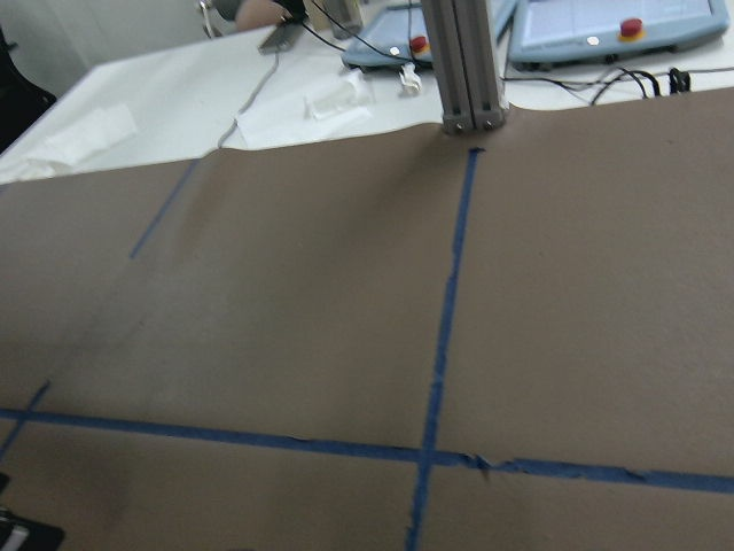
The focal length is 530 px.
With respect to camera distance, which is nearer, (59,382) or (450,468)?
(450,468)

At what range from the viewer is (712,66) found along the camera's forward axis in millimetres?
708

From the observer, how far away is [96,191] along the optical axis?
2.584ft

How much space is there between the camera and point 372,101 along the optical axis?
0.92m

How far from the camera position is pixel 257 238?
59.3 cm

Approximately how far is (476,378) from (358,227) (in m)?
0.22

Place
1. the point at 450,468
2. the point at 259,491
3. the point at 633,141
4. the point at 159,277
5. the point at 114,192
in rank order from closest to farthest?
the point at 450,468, the point at 259,491, the point at 633,141, the point at 159,277, the point at 114,192

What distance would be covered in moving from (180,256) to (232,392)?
0.726ft

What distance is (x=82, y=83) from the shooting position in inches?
57.88

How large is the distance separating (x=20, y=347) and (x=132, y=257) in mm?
154

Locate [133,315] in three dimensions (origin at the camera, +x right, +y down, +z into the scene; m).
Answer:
(-0.252, 0.045, 0.570)

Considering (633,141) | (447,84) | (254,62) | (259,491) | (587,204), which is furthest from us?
(254,62)

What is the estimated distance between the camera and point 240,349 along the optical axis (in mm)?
491

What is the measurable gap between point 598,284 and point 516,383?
10.9cm

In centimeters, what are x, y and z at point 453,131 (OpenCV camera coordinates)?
(9.6, -16.0, 59.8)

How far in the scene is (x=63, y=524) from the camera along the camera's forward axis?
423mm

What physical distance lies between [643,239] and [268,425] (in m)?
0.34

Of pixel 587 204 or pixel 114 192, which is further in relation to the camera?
pixel 114 192

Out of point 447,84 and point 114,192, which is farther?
point 114,192

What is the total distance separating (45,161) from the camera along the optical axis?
1.15m

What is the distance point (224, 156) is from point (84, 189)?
0.24m

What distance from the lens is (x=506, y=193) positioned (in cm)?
51.9

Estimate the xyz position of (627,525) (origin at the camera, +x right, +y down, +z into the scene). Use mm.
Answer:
(151, 146, 307)
